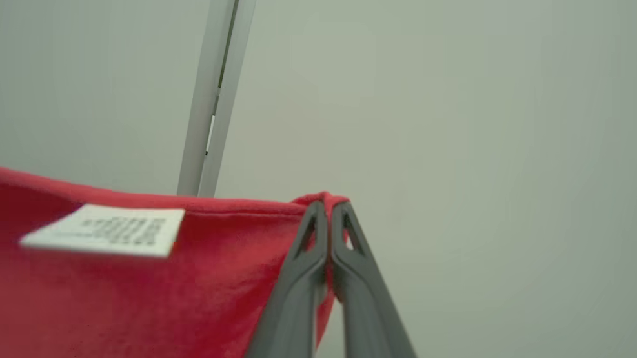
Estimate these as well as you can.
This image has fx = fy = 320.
Q1. What's the distance from my viewpoint to the point at (500, 91)? [cm] Tell me briefly.
A1. Maybe 53.7cm.

Q2. camera to the point at (91, 97) distance pls
[cm] Tell me briefly.
A2. Approximately 62.7cm.

Q3. In this picture, how far from the camera is the point at (492, 346)? [cm] Tell me briefly.
A3. Approximately 64.2cm.

